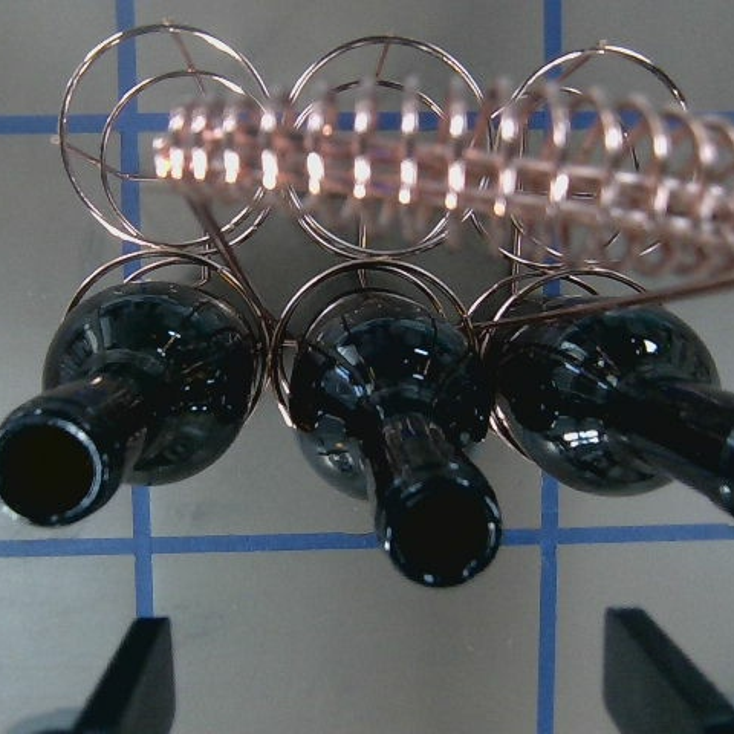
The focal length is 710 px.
Along where the gripper points, the separation between its tips and the bottle seen at column 152, row 363 is 0.05 metres.
The sideways correction needed to align the end effector with the bottle seen at column 152, row 363 is 0.06 metres to the left.
